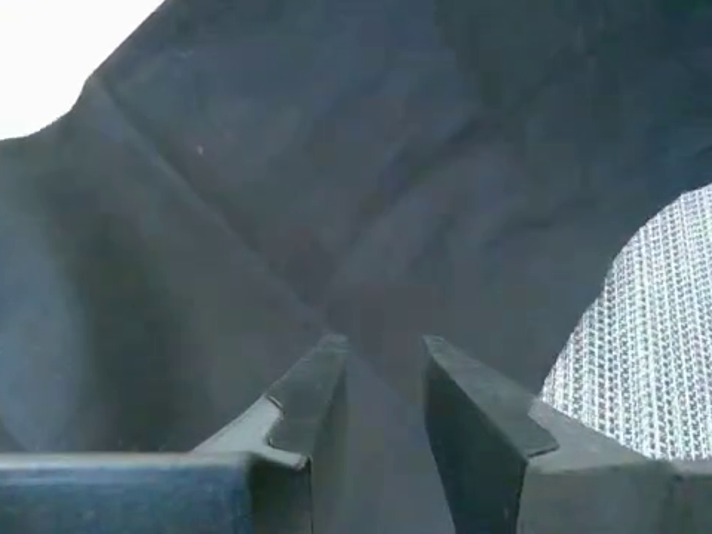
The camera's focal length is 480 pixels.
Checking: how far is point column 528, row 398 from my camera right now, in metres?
About 0.075 metres from the camera.
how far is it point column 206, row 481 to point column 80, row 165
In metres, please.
0.212 metres or so.
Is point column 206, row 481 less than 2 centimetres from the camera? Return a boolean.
False
